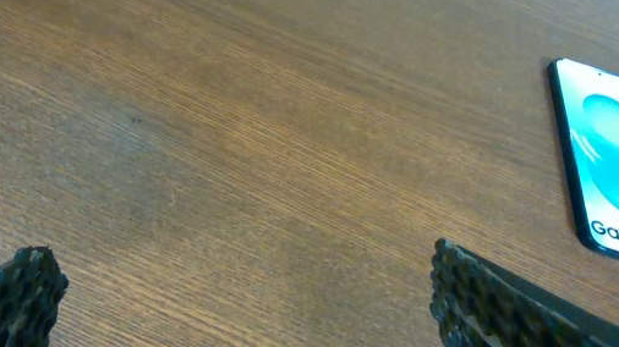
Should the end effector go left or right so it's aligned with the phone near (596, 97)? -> right
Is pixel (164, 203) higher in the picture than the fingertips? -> yes
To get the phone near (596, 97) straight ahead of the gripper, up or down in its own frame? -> down
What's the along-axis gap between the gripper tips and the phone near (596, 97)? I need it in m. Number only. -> 0.203
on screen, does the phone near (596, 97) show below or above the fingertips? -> above
